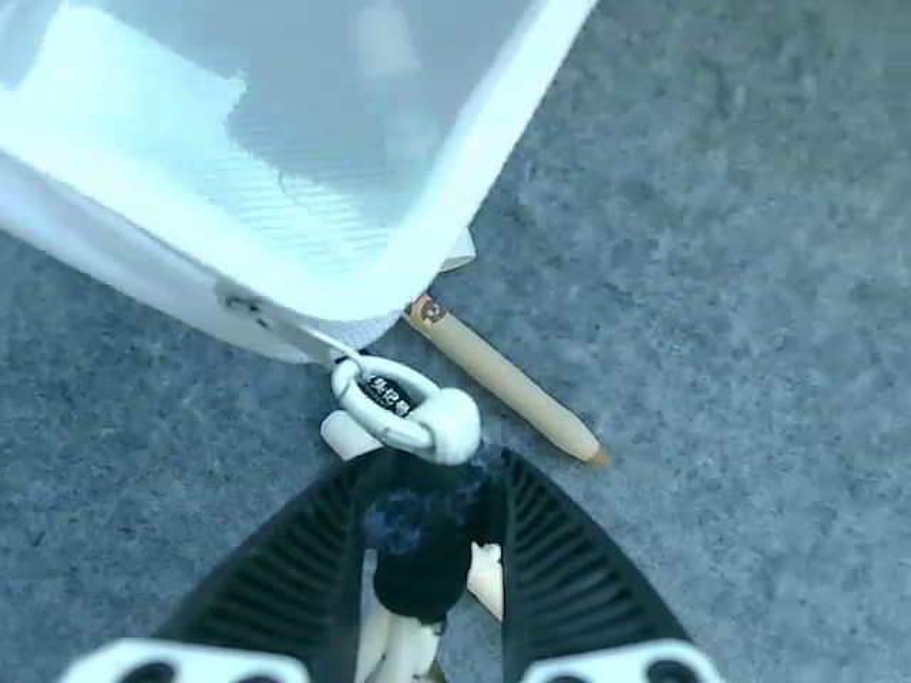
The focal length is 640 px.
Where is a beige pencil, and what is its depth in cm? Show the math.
Location: (498, 373)
Opposite edges: (497, 397), (520, 370)
Apparent size = sqrt((520 - 497)**2 + (397 - 370)**2) = 35 px
True size ~ 1.1 cm
Depth = focal length * true size / apparent size = 640 * 1.1 / 35 = 20.1 cm
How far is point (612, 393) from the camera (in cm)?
20.5
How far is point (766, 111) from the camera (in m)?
0.209
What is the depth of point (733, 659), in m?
0.200
